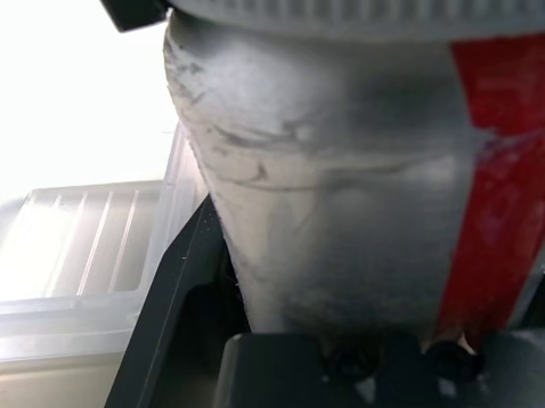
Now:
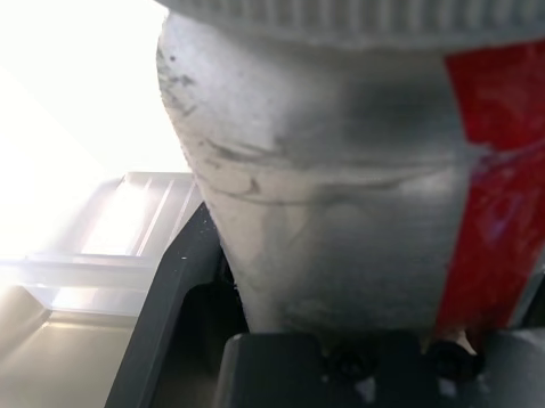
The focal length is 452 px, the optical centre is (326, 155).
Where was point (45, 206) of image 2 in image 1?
out of view
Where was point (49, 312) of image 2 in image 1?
out of view
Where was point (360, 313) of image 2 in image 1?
moved
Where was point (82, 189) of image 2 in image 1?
out of view
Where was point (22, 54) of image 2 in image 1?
out of view
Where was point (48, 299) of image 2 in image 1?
out of view
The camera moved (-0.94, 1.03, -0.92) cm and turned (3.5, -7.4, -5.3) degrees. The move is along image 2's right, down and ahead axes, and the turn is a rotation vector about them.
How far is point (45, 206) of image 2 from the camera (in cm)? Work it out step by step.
Same point in image 1: out of view, so can't triangulate
Depth ≈ 23.8 cm
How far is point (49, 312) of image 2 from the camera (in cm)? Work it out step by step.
Same point in image 1: out of view, so can't triangulate
Depth ≈ 19.2 cm
